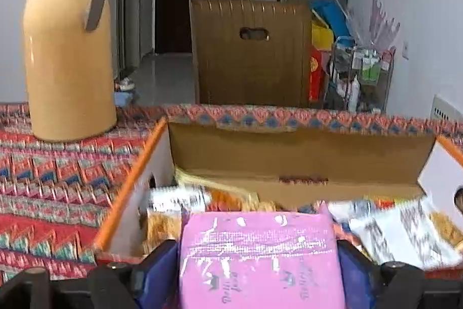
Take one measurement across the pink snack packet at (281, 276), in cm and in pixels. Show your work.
Actual size ~ 5.8 cm
Endpoints: (178, 282), (342, 273)
Apparent size = sqrt((342 - 178)**2 + (282 - 273)**2) = 164 px
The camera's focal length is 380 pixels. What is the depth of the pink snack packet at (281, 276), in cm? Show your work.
Distance from the camera = focal length * actual size / apparent size = 380 * 5.8 / 164 = 13.4 cm
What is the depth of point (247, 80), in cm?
113.0
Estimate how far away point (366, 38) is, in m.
2.397
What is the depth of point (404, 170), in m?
0.434
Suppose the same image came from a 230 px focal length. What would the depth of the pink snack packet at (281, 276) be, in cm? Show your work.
Distance from the camera = focal length * actual size / apparent size = 230 * 5.8 / 164 = 8.1 cm
